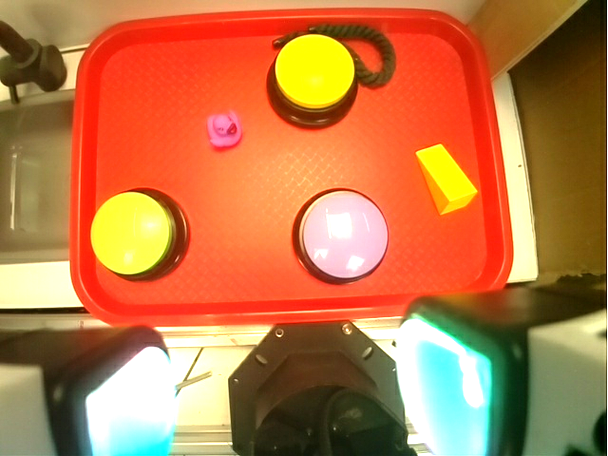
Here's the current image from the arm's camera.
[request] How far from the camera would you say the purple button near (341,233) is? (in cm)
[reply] 27.2 cm
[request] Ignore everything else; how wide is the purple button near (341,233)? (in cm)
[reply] 7.9 cm
